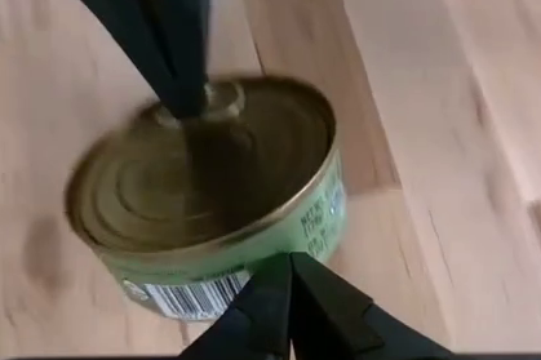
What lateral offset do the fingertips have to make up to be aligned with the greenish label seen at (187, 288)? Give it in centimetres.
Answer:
Approximately 2.8 centimetres left.
